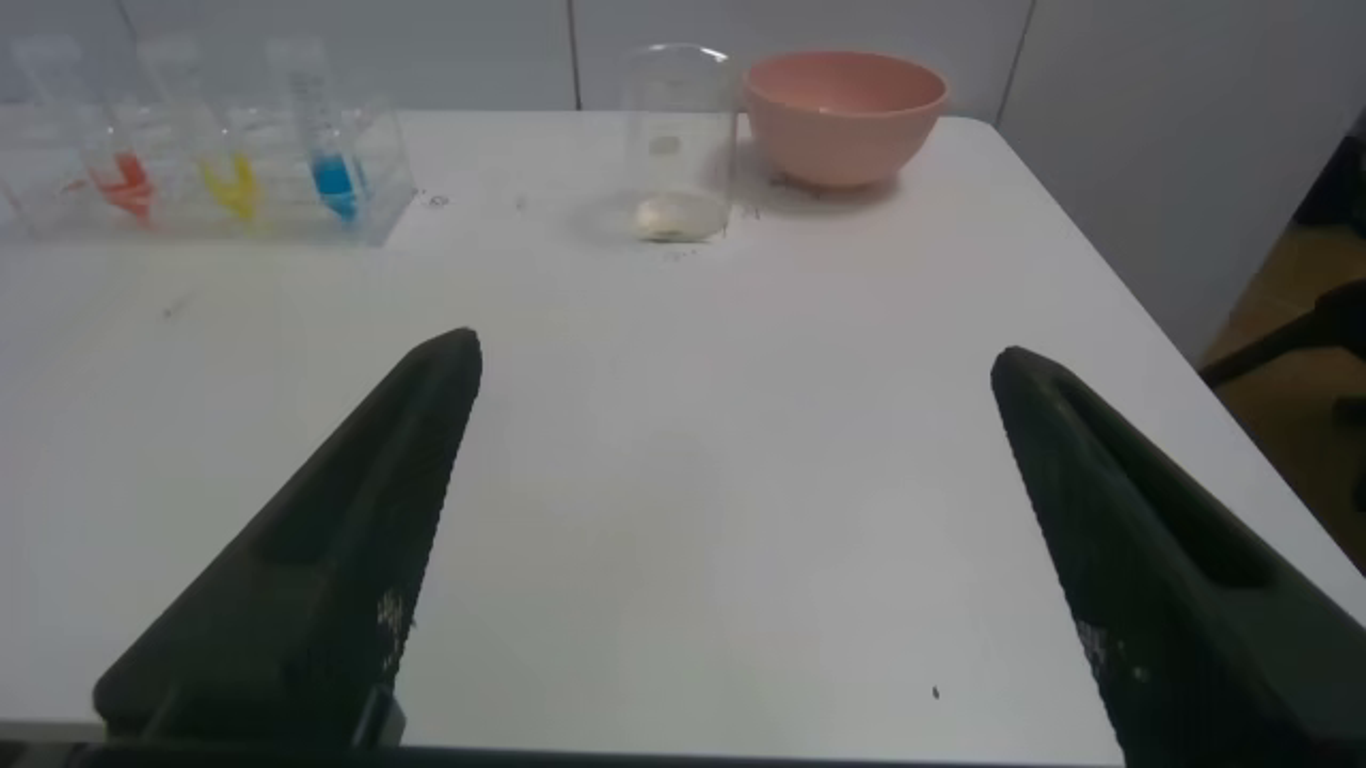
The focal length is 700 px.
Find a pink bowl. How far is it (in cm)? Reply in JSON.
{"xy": [876, 97], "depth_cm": 55.7}
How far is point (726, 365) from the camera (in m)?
0.374
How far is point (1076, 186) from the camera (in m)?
0.723
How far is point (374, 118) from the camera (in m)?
0.468
